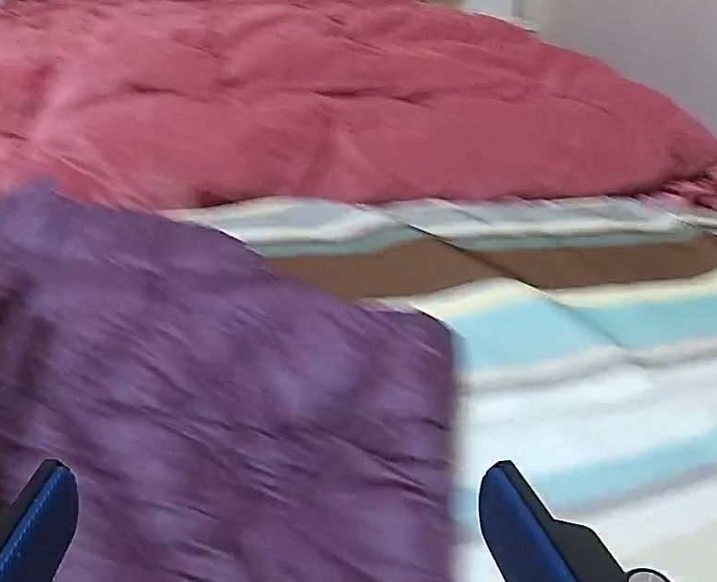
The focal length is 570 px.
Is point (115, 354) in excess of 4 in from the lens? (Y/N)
Y
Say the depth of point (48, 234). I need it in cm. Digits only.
27.0
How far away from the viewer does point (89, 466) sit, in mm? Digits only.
154
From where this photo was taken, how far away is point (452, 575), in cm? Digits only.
14.1
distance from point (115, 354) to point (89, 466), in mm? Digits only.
53
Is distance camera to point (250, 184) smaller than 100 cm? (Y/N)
Y
